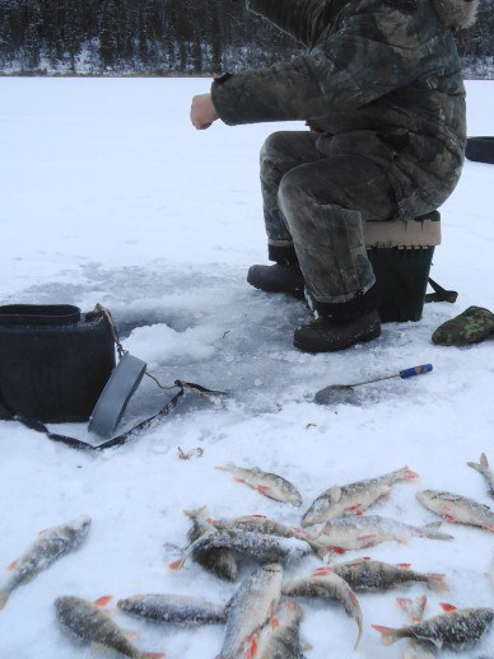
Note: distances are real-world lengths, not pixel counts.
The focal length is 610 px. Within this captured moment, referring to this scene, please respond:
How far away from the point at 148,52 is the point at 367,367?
69.4 meters

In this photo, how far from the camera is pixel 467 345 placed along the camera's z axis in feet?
10.1

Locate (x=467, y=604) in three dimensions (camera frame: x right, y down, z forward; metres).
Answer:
(0.57, 0.70, 1.56)

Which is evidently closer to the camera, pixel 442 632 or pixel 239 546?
pixel 442 632

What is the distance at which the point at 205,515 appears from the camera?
75.1 inches

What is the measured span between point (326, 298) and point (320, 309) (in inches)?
3.3

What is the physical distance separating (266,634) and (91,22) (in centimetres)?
7764

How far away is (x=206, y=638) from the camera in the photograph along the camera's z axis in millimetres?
1518

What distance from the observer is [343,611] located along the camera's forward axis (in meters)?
1.58

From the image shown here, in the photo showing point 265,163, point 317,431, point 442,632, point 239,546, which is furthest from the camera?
point 265,163

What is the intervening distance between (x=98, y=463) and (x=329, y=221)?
1.55 metres

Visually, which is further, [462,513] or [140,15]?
[140,15]

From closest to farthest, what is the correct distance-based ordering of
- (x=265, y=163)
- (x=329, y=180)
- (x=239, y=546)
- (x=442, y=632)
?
(x=442, y=632) < (x=239, y=546) < (x=329, y=180) < (x=265, y=163)

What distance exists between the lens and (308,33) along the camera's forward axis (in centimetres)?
372

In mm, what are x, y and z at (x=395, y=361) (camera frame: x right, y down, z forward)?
(732, 159, 2968)

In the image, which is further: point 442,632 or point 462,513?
point 462,513

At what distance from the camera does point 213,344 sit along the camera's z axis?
320 centimetres

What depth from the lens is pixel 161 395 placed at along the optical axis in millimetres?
2688

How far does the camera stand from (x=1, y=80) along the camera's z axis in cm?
3595

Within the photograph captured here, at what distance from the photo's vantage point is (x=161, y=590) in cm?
165

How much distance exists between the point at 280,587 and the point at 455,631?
0.44 metres

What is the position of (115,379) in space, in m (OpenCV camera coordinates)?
(-0.50, 0.19, 2.40)

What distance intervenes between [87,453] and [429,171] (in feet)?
6.93
